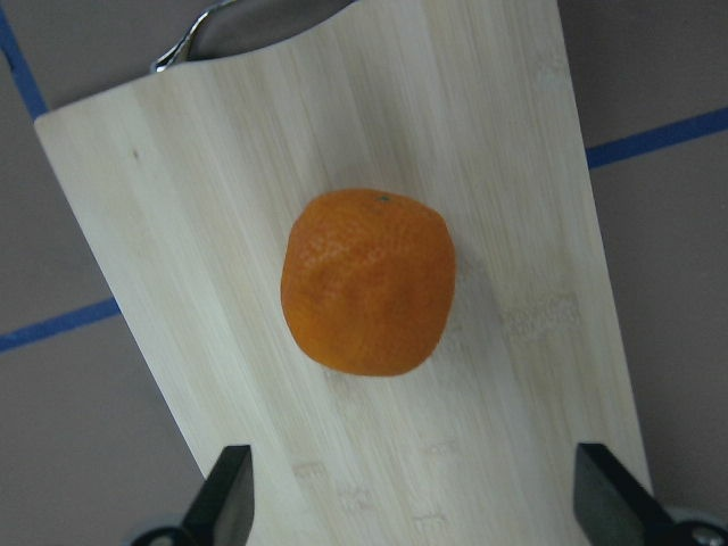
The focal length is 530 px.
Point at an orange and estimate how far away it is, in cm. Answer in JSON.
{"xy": [367, 281], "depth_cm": 18.7}
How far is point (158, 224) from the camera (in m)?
0.259
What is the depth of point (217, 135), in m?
0.243
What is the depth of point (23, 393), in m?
0.312
